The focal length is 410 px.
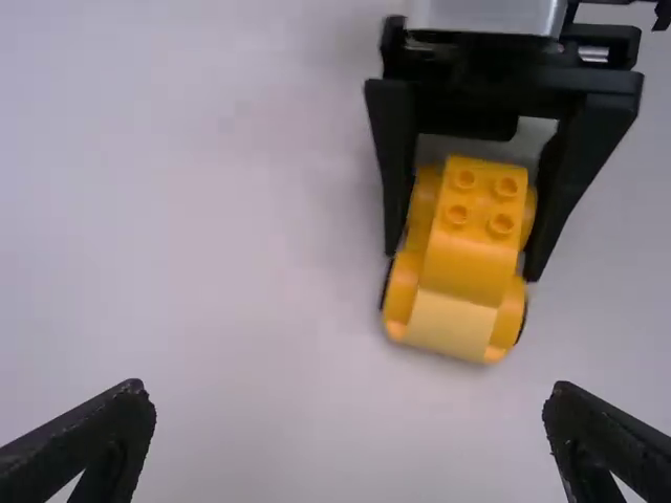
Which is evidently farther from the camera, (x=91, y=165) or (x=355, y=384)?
(x=91, y=165)

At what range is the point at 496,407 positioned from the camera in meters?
0.178

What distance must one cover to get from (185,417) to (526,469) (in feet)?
0.488

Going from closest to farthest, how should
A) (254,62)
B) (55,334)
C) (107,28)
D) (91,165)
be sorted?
(55,334), (91,165), (254,62), (107,28)

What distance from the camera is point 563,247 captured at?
20.7 centimetres

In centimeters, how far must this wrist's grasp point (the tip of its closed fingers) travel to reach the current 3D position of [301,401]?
9.6

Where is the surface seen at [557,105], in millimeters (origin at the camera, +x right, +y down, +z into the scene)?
(86, -61, 164)

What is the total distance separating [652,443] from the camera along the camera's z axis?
2.53 inches

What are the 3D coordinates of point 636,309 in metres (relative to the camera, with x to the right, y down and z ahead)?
(0.138, 0.026, 0.192)

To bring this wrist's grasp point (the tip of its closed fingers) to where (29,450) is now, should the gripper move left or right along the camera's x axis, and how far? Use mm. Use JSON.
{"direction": "left", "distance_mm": 48}

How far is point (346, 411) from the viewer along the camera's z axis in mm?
181

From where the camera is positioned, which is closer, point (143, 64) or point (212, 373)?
point (212, 373)

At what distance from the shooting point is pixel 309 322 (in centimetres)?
19.8

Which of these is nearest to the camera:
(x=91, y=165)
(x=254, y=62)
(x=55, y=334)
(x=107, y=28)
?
(x=55, y=334)

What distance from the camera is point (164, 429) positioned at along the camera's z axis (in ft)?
0.595

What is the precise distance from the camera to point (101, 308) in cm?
20.7

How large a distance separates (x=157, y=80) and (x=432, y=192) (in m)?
0.209

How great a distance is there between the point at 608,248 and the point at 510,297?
0.082 metres

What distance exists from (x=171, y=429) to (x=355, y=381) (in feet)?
0.279

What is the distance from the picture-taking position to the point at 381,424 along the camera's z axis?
0.178 meters

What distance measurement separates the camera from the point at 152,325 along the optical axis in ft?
0.662

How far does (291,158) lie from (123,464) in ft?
0.607

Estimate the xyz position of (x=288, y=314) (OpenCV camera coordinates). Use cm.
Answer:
(-2.7, 2.9, 20.0)

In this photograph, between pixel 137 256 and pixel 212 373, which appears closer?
pixel 212 373

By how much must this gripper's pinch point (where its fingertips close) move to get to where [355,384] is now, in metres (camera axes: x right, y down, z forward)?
(0.005, 0.024, 0.090)

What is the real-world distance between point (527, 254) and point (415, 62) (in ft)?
0.317

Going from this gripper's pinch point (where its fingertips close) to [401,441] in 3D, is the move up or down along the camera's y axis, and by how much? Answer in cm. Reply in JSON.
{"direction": "down", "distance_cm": 4.5}
